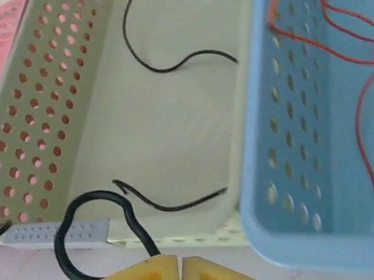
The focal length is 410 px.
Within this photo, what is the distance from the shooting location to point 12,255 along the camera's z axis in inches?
13.84

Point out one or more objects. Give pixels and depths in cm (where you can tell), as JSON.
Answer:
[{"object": "black strand", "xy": [92, 195]}, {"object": "green basket", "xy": [56, 87], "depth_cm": 34.5}, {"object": "blue basket", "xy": [286, 140], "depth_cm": 18.5}, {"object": "loose black wire", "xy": [162, 70]}]

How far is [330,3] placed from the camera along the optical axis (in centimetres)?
26.2

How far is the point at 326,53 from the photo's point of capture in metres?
0.245

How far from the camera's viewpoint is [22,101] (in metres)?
0.317

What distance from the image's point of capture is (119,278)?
0.260 ft

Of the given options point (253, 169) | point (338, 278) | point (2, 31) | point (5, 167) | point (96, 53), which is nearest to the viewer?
point (253, 169)

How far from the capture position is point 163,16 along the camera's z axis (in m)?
0.361

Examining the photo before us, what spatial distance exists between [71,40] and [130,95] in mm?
84

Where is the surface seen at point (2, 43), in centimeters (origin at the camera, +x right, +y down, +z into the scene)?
(-24.2, -12.7, 53.2)

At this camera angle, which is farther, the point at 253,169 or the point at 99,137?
the point at 99,137

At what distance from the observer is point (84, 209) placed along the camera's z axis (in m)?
0.316

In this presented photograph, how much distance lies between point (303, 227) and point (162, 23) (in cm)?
23.8

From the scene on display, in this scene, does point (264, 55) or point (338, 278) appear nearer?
point (264, 55)

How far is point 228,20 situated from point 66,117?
0.158m

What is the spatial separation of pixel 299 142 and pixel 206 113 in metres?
0.105

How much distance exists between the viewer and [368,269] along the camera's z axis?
12.0 centimetres

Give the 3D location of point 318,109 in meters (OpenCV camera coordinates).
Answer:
(0.070, -0.016, 0.221)
